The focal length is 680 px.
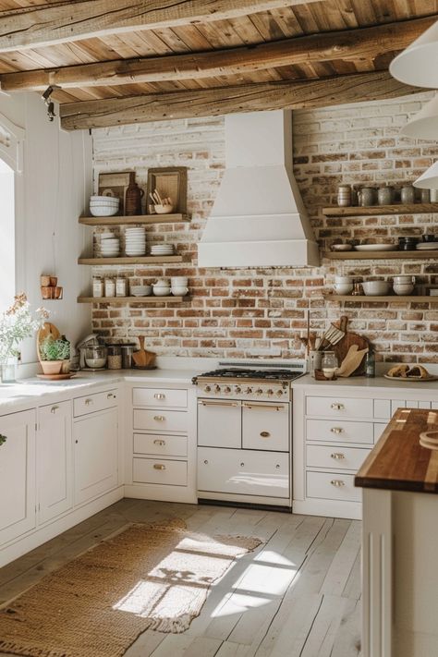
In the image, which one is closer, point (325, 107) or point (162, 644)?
point (162, 644)

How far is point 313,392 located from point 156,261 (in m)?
1.73

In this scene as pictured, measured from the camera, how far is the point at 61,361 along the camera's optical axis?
190 inches

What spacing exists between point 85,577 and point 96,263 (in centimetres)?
277

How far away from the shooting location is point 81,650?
2.81 meters

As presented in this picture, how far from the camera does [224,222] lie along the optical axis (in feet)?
16.5

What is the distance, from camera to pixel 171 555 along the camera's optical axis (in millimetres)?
3867

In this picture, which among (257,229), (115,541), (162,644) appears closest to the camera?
(162,644)

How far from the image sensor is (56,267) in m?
5.32

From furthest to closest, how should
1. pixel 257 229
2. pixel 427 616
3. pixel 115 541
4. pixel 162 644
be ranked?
pixel 257 229 > pixel 115 541 > pixel 162 644 > pixel 427 616

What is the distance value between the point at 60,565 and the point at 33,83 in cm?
310

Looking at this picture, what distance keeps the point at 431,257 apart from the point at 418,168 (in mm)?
687

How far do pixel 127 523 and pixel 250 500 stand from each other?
2.87 feet

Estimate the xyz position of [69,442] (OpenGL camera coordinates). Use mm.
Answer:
(-954, -727, -4336)

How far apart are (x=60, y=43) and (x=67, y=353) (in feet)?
6.79

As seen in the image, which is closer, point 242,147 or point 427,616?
point 427,616

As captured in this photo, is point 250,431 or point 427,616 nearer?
point 427,616

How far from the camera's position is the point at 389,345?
16.5 ft

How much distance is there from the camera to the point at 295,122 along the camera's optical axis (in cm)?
521

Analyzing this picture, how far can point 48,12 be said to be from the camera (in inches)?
147

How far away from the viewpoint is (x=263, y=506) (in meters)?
4.73

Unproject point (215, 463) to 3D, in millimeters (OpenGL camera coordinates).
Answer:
(-23, -960, -4824)

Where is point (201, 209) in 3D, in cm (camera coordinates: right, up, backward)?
(-14, 96, -548)
